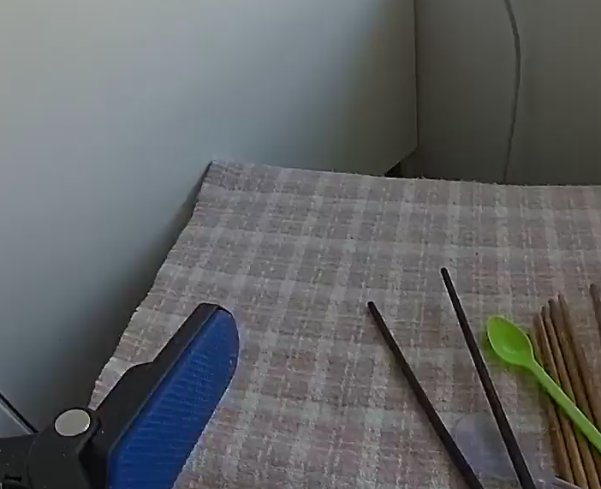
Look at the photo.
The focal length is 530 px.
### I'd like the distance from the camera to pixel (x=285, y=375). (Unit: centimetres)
26.0 centimetres.

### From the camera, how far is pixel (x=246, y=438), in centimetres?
23.7 centimetres.

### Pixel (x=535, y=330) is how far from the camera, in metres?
0.250 metres.

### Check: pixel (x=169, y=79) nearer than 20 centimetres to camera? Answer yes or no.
No.

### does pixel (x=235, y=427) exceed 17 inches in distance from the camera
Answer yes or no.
No.

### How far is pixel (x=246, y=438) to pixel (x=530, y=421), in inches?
5.1 inches.

